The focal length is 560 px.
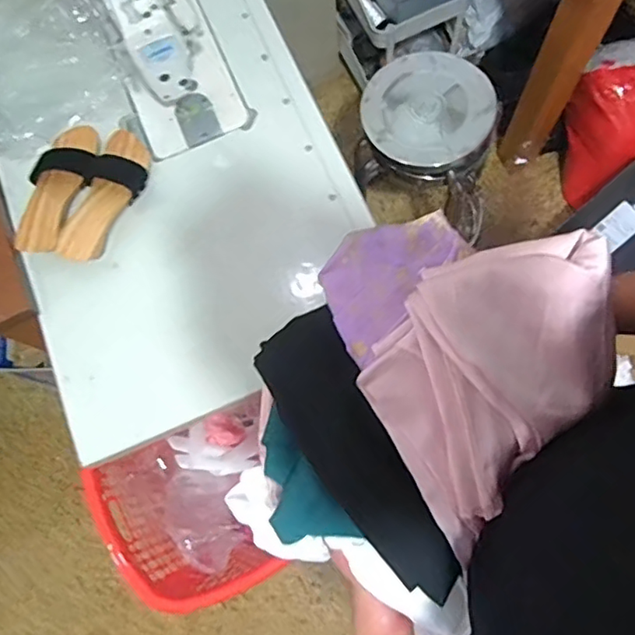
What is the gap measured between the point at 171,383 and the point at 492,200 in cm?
107.5

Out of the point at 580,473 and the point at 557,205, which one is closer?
the point at 580,473

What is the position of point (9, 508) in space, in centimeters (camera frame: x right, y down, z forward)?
(-85.2, 52.9, 156.3)

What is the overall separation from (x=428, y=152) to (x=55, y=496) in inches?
51.93

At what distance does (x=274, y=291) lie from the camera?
0.88m

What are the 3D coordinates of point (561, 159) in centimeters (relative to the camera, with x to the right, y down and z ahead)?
(68.4, -44.4, 158.3)

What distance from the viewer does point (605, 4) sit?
3.423 ft

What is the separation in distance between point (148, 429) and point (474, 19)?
4.635 feet

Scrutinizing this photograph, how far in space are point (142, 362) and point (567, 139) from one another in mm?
1281

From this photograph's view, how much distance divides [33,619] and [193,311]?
44.58 inches

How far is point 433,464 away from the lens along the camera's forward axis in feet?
1.50

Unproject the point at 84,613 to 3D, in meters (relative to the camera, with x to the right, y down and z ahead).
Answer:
(-0.605, 0.769, 1.466)

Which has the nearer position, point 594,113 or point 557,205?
point 594,113

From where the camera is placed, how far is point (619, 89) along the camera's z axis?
53.14 inches

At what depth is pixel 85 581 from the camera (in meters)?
1.50

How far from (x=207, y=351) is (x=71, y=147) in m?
0.41

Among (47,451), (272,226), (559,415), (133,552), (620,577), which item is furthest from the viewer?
(47,451)

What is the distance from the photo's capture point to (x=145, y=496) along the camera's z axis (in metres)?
1.13

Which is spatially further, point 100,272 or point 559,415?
point 100,272

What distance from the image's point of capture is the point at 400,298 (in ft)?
1.60

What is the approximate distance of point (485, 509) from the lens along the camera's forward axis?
1.469ft

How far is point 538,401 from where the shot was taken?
435 millimetres

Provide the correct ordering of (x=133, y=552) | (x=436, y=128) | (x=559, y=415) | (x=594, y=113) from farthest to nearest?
(x=594, y=113), (x=436, y=128), (x=133, y=552), (x=559, y=415)
